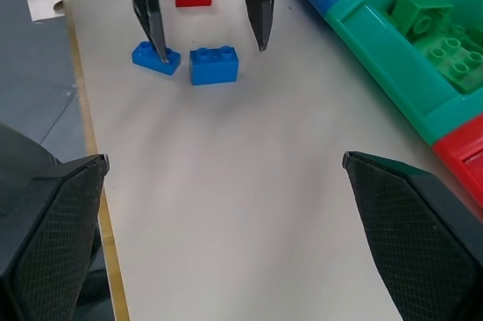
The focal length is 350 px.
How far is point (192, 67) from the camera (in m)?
0.237
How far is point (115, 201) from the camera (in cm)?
18.9
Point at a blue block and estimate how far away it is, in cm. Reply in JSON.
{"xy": [215, 65], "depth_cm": 23.6}
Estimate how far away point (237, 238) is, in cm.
18.0
